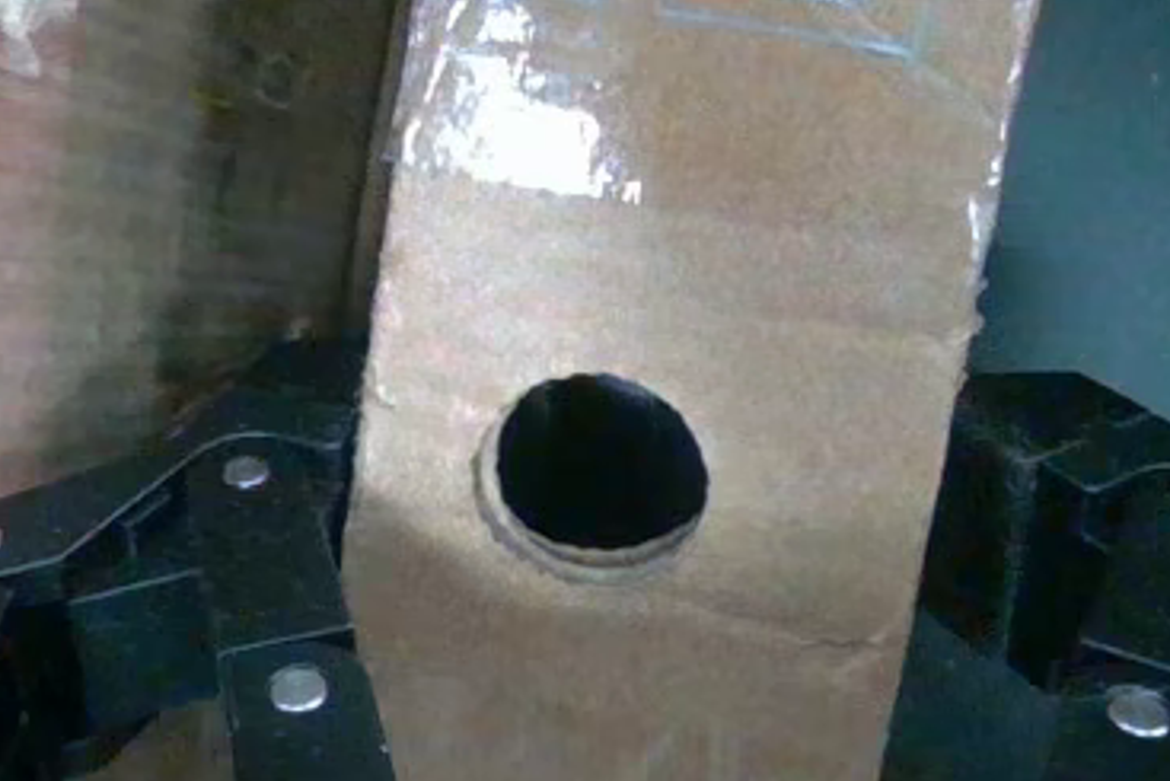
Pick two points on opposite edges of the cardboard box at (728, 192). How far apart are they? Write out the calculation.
Actual size ≈ 5.3 cm
Edge pixels: (398, 140), (987, 233)
Apparent size = sqrt((987 - 398)^2 + (233 - 140)^2) = 596 px
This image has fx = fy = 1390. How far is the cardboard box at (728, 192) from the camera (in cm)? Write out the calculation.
Depth = focal length * actual size / apparent size = 1390 * 5.3 / 596 = 12.4 cm
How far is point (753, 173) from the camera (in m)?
0.123
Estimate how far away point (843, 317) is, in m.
0.123
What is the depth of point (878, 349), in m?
0.123
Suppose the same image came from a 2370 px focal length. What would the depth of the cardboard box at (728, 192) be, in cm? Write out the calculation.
Depth = focal length * actual size / apparent size = 2370 * 5.3 / 596 = 21.1 cm
